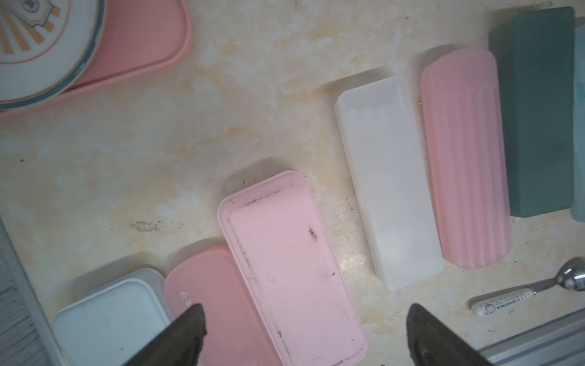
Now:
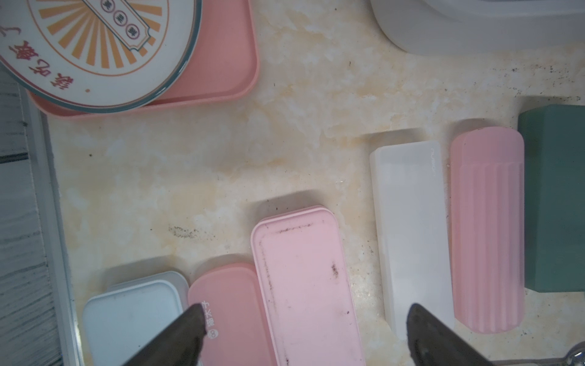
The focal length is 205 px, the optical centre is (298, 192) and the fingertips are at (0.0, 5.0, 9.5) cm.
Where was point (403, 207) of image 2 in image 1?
[376, 155]
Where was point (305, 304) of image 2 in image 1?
[287, 274]
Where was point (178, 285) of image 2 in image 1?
[151, 281]
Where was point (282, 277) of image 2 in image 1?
[259, 251]
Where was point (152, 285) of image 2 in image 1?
[122, 286]
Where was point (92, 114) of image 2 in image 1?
[7, 111]
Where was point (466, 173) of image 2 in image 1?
[438, 106]
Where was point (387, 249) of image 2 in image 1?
[365, 202]
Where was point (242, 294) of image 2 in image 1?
[221, 277]
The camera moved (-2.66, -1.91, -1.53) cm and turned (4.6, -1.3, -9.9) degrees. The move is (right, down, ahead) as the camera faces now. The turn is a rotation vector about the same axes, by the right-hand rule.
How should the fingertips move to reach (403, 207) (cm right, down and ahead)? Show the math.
Same point in image 1: (376, 155)
Lens distortion: small, but non-square pixels can throw off triangulation
Depth ≈ 22.2 cm
Right of the camera = (x - centre x) × depth / focal length = (403 - 298) × 22.2 / 205 = 11.4 cm
Down from the camera = (y - centre y) × depth / focal length = (207 - 192) × 22.2 / 205 = 1.6 cm
From the fingertips = (right, down, depth) - fingertips = (11.4, 1.6, 22.2) - (0.0, 5.0, 9.5) = (11.4, -3.4, 12.7) cm
Between the fingers? no
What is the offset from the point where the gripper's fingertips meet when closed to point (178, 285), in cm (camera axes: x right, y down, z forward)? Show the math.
Same point in image 1: (151, 281)
Lens distortion: small
Corrected for the turn = (151, 281) rotated by (-4.6, 1.3, 9.9) degrees = (138, 272)
Parallax in x = 138 - 178 = -40 px
Pixels from centre = 138 - 298 = -160 px
Depth = (focal length × move right - pixels from centre × move ahead) / parallax = (205 × (-2.66) - (-160) × (-1.53)) / (-40) = (-545.3 - 244.8) / (-40) = -790.1 / (-40) = 19.8 cm
Right of the camera ≈ -11.7 cm
Down from the camera ≈ 8.4 cm
From the fingertips = (right, down, depth) - fingertips = (-11.7, 8.4, 19.8) - (0.0, 5.0, 9.5) = (-11.7, 3.4, 10.3) cm
Between the fingers? no
